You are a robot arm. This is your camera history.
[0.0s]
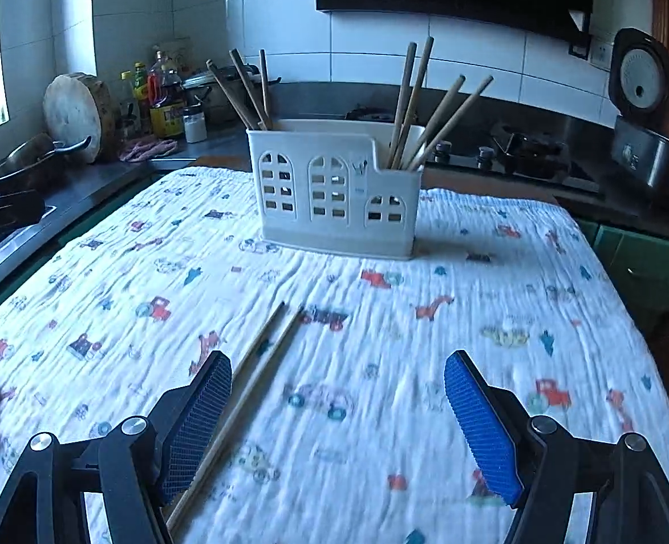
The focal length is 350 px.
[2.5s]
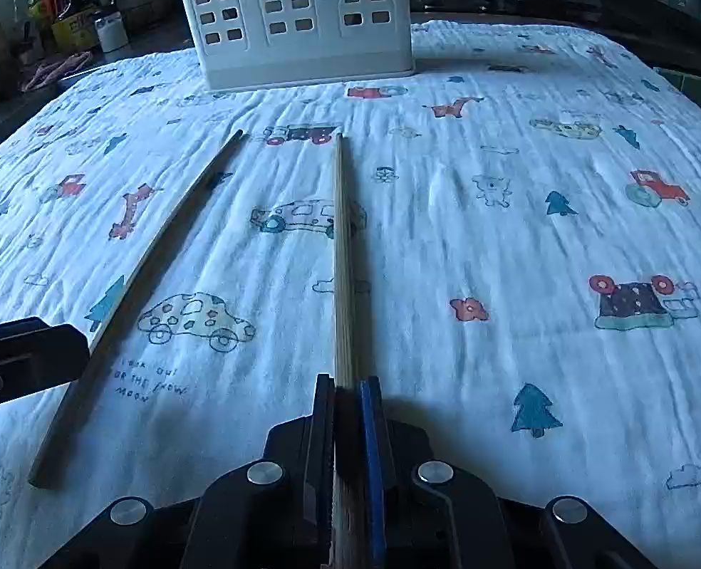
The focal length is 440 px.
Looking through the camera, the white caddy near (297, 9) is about 29.7 centimeters away.
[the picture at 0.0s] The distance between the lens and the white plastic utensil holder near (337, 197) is 37.4 centimeters.
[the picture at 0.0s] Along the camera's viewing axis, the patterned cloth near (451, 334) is 30.2 centimeters out.
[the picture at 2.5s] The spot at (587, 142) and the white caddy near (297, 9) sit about 23.8 centimeters from each other.
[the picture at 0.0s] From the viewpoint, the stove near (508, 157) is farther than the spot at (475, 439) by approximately 72.1 centimeters.
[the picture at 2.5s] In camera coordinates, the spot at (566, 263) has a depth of 16.3 centimeters.
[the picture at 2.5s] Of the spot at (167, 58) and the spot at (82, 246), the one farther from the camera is the spot at (167, 58).
